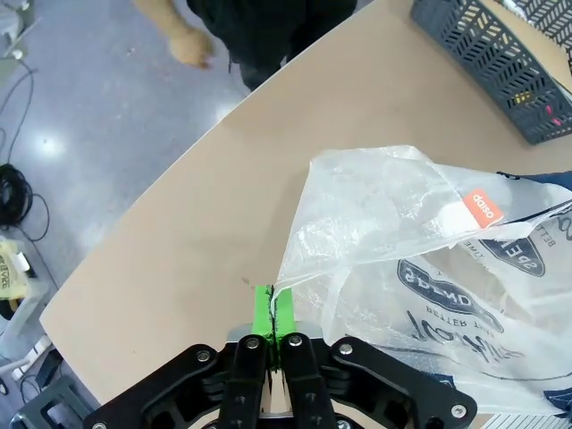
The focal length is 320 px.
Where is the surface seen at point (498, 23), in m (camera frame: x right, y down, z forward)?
(0.225, -0.225, 0.249)

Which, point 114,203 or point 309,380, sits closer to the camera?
point 309,380

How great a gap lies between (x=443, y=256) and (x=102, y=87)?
5.656 feet

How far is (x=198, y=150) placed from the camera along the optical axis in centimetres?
38.1

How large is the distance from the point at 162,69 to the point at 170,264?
1.35m

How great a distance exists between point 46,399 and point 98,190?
118.5 centimetres

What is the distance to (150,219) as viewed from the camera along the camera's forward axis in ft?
1.25

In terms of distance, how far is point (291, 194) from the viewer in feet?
1.24

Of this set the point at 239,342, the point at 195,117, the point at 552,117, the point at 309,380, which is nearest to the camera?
the point at 309,380

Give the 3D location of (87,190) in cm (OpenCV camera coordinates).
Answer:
(-100.2, -19.2, 135.2)

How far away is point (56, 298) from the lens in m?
0.39

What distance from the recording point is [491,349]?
11.37 inches

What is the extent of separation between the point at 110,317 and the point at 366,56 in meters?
0.49

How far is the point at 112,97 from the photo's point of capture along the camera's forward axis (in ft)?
4.44

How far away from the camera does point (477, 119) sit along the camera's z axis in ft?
1.22

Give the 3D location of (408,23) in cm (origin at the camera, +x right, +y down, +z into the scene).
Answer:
(16.6, -29.3, 37.3)

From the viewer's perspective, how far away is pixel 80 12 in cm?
137.7

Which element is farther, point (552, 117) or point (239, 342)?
point (552, 117)

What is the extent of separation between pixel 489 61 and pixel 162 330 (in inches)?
21.37

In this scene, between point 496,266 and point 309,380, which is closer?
point 309,380

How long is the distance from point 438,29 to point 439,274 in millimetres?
321

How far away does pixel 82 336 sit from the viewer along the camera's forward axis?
0.39 m

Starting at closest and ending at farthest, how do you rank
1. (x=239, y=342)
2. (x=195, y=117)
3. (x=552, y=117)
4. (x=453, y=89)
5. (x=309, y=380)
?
1. (x=309, y=380)
2. (x=239, y=342)
3. (x=552, y=117)
4. (x=453, y=89)
5. (x=195, y=117)
